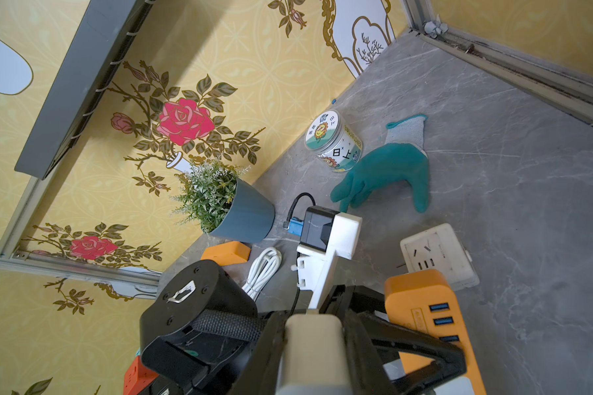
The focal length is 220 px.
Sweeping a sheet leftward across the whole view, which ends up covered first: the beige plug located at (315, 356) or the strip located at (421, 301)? The strip.
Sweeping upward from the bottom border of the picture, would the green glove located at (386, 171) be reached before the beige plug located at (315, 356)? No.
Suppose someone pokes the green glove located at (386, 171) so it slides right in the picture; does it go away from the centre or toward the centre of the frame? Away from the centre.
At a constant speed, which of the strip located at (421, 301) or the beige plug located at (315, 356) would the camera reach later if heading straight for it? The strip.
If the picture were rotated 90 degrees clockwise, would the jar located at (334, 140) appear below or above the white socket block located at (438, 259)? Above.
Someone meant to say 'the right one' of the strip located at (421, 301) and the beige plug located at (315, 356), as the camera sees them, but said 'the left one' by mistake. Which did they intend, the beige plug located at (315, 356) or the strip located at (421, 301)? The strip.
